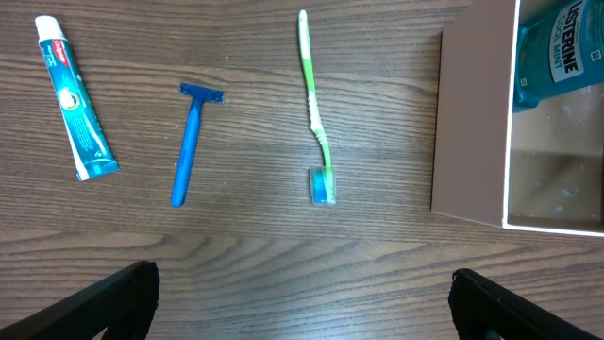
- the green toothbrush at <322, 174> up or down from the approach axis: Down.
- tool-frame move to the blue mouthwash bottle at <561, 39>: Right: 0.19 metres, then up: 0.06 metres, then forward: 0.18 metres.
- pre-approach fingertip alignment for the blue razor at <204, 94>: Left: 0.09 metres, then up: 0.01 metres.
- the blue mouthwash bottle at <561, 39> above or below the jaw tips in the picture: Above.
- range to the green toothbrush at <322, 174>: 0.29 metres.
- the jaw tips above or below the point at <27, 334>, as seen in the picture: Above.
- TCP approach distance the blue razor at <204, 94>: 0.21 metres.
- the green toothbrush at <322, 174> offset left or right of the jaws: Right: 0.02 metres.
